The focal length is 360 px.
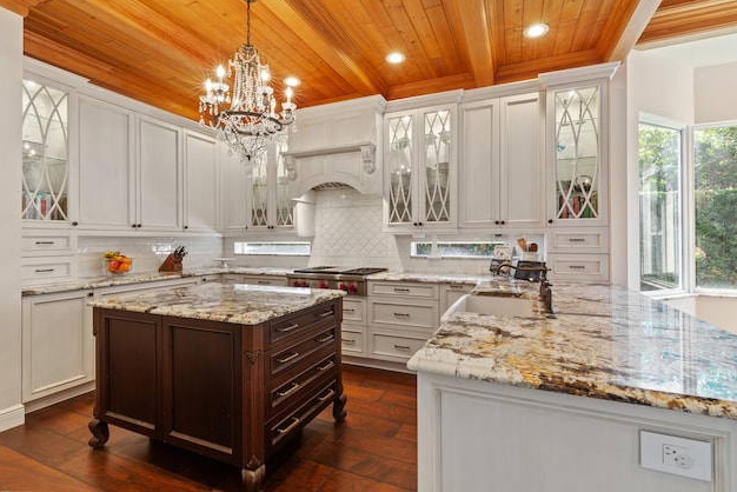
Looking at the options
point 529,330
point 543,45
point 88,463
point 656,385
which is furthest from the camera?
point 543,45

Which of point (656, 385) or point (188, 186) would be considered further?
point (188, 186)

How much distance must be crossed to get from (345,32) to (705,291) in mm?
4009

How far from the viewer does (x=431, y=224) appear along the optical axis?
3549 millimetres

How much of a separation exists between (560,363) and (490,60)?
2.78 m

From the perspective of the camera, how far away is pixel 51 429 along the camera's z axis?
7.94 ft

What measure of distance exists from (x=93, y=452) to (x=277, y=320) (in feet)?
4.72

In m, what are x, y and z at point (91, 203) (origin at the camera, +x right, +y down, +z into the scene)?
(-2.49, -0.39, 3.26)

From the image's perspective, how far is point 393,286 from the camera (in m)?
3.45

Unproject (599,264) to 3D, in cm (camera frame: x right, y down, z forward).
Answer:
(191, 15, 297)

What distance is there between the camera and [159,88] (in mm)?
3837

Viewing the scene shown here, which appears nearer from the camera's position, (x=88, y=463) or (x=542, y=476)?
(x=542, y=476)

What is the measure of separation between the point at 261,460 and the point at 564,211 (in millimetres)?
2863

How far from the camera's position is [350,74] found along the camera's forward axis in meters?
3.34

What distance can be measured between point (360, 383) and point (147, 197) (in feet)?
9.38

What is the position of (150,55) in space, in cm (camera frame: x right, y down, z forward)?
(-188, -164, 312)

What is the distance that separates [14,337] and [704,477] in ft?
11.7

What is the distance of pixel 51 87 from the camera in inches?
114

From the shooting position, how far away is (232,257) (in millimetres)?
4975

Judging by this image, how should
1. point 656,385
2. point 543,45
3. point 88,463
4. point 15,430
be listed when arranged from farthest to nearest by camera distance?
1. point 543,45
2. point 15,430
3. point 88,463
4. point 656,385

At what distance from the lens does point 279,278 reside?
3.95m

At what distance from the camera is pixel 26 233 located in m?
2.75
